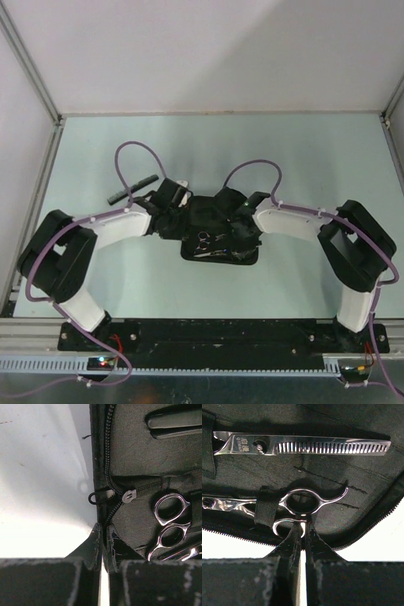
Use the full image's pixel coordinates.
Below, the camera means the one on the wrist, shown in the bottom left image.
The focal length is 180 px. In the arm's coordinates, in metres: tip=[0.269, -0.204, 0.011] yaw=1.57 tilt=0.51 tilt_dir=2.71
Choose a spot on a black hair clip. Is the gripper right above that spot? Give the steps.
Black hair clip: at (191, 420)
Where the gripper would land: (104, 524)
Gap right in the picture ≈ 0.051 m
Gap up in the picture ≈ 0.081 m
Picture right, in the arm's axes = (cos(yaw), sin(yaw)) = (cos(1.57), sin(1.57)) = (0.001, 1.000)
Picture up, in the arm's axes = (-sin(yaw), cos(yaw)) = (-1.000, 0.001)
Move = gap right × picture right + gap up × picture up = 0.051 × (0.001, 1.000) + 0.081 × (-1.000, 0.001) = (-0.081, 0.051) m
Target = tip + move = (0.269, -0.204) + (-0.081, 0.051) = (0.188, -0.153) m
Distance to move = √((-0.081)² + 0.051²) = 0.096 m
Lined up (within 0.02 m)? 0.096 ≥ 0.02, so no
